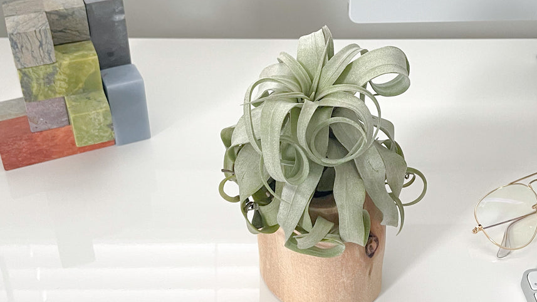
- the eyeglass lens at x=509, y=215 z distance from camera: 80.2cm.
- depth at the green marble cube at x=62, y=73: 81.0cm.
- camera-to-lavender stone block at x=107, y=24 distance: 82.8cm.
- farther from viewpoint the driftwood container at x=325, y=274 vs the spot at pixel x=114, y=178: The spot at pixel x=114, y=178.
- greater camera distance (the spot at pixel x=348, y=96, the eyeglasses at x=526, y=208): The eyeglasses at x=526, y=208.
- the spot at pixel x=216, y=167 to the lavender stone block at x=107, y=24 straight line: 14.4cm.
